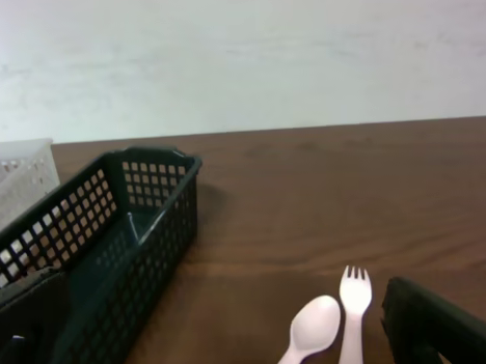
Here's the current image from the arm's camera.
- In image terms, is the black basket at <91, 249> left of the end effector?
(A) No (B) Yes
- B
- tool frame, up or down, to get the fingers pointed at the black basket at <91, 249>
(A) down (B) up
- A
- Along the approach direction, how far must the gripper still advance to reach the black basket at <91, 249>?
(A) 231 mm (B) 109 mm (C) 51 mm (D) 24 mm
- A
